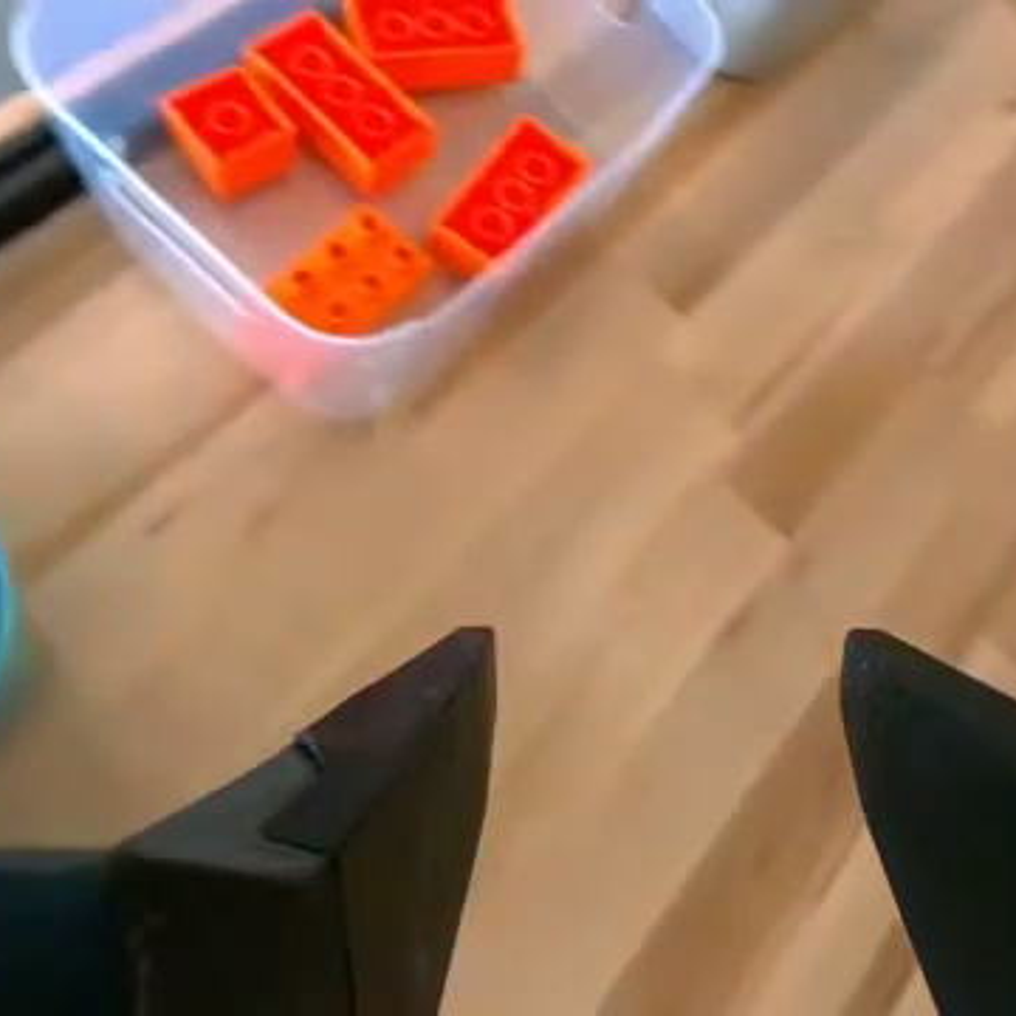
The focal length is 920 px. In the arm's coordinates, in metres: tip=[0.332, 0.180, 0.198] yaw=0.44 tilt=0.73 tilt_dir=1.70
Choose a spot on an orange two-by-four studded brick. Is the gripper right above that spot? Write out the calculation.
Orange two-by-four studded brick: at (441, 43)
Spot straight below the gripper: (462, 781)
Offset right in the picture ≈ -0.027 m
Offset up in the picture ≈ 0.274 m
Picture right, in the arm's axes = (cos(yaw), sin(yaw)) = (cos(0.44), sin(0.44)) = (0.905, 0.426)
Picture up, in the arm's axes = (-sin(yaw), cos(yaw)) = (-0.426, 0.905)
Move = offset right * picture right + offset up * picture up = -0.027 * (0.905, 0.426) + 0.274 * (-0.426, 0.905) = (-0.141, 0.236) m
Goal = tip + move = (0.332, 0.180) + (-0.141, 0.236) = (0.191, 0.416) m
Distance to move = sqrt((-0.141)^2 + 0.236^2) = 0.275 m
Lined up (within 0.02 m)? 0.275 >= 0.02, so no
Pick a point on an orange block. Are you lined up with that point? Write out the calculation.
Orange block: at (373, 131)
Spot straight below the gripper: (462, 781)
Offset right in the picture ≈ -0.050 m
Offset up in the picture ≈ 0.226 m
Picture right, in the arm's axes = (cos(yaw), sin(yaw)) = (cos(0.44), sin(0.44)) = (0.905, 0.426)
Picture up, in the arm's axes = (-sin(yaw), cos(yaw)) = (-0.426, 0.905)
Move = offset right * picture right + offset up * picture up = -0.050 * (0.905, 0.426) + 0.226 * (-0.426, 0.905) = (-0.142, 0.183) m
Goal = tip + move = (0.332, 0.180) + (-0.142, 0.183) = (0.190, 0.363) m
Distance to move = sqrt((-0.142)^2 + 0.183^2) = 0.232 m
Lined up (within 0.02 m)? 0.232 >= 0.02, so no
